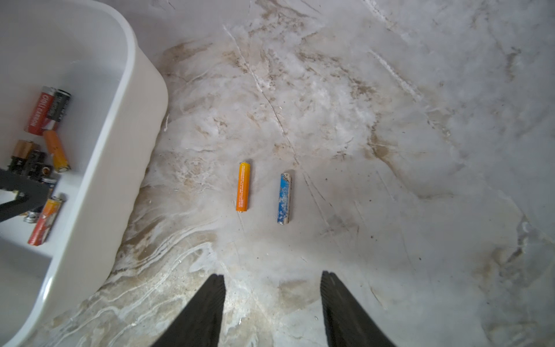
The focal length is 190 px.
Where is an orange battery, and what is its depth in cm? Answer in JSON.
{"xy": [243, 187], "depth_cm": 18.0}
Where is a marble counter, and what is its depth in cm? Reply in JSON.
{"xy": [390, 151], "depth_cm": 18.4}
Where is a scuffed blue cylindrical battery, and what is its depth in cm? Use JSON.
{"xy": [284, 198], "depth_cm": 17.6}
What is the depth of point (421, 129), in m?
0.185
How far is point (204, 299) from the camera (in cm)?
7.4
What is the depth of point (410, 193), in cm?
17.7
